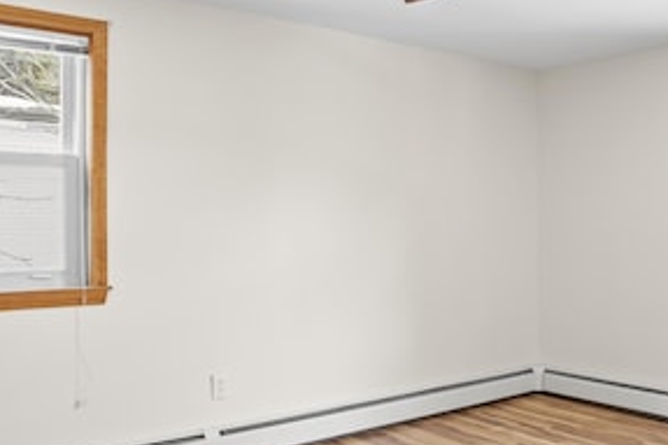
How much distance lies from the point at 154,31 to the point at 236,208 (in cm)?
98

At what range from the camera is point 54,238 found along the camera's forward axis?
3644 millimetres

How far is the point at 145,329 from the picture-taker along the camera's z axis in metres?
3.79

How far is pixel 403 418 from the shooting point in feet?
15.3

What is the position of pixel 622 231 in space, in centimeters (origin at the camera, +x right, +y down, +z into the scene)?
(195, 6, 481)

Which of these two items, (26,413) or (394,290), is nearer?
(26,413)

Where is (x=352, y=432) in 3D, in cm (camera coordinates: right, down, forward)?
(13, 125, 444)

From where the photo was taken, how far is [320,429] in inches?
169

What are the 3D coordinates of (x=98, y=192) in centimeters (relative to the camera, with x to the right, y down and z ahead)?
(-109, -14, 366)

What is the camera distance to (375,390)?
460 centimetres

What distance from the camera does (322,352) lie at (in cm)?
438

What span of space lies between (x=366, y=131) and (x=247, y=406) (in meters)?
1.75

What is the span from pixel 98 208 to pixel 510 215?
2.91m

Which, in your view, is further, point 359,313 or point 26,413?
point 359,313

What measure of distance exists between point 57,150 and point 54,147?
0.01 m

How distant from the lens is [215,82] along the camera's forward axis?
400 cm

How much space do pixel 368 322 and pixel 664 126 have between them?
2.27 m

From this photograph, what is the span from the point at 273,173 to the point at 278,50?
0.69 meters

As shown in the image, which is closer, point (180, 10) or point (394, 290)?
point (180, 10)

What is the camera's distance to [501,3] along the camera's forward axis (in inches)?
149

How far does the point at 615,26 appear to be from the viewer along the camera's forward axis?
4127 millimetres
